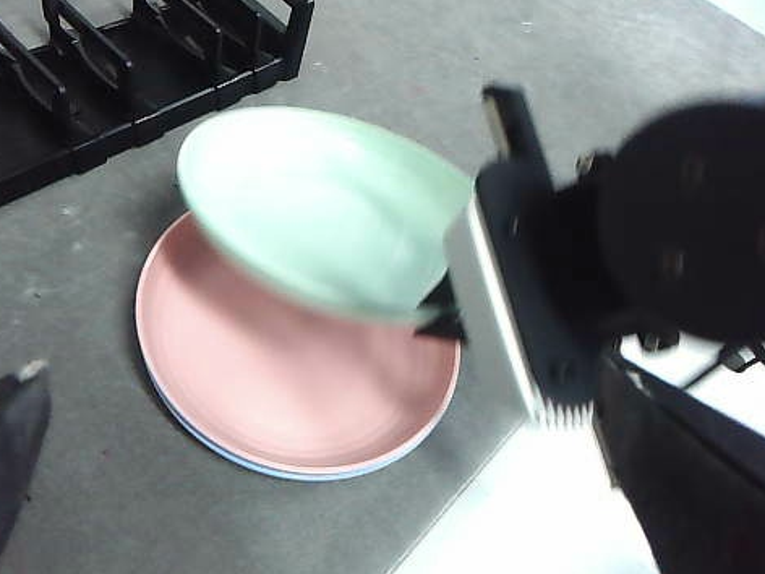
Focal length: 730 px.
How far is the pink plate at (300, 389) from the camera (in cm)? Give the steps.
True size: about 18.6 cm
Edge pixels: (136, 298), (424, 436)
Size in pixels = sqrt((424 - 136)^2 + (436 - 298)^2) = 319 px
Depth = focal length * true size / size in pixels = 730 * 18.6 / 319 = 42.6 cm
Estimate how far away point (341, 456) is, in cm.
42.1
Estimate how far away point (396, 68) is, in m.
0.694
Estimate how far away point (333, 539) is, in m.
0.401
